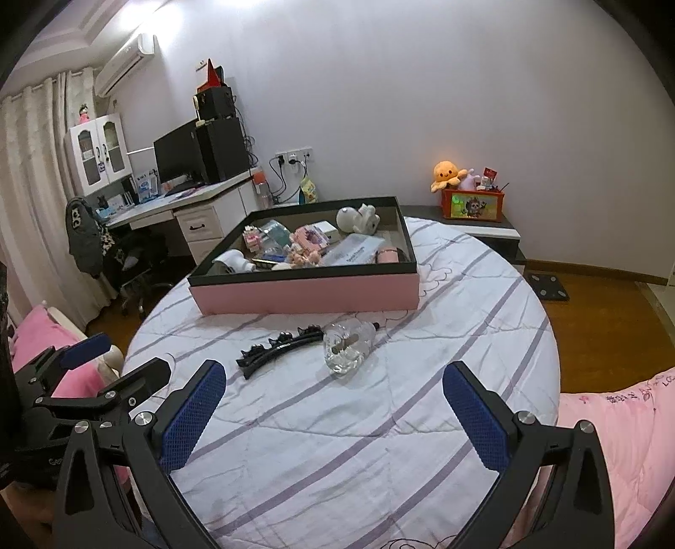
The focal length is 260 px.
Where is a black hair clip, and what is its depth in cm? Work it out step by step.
Pixel: (278, 346)
Edge pixels: (239, 368), (319, 326)
Size in pixels = √((319 − 239)² + (368 − 326)²) = 90 px
Physical size ≈ 9.1 cm
Distance from the camera = focal length × physical size ÷ size in pixels = 260 × 9.1 ÷ 90 = 26.3 cm
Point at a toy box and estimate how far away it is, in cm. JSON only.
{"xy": [472, 203], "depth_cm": 111.3}
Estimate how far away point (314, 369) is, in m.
0.23
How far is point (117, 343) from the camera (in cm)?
139.7
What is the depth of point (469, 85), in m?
0.91
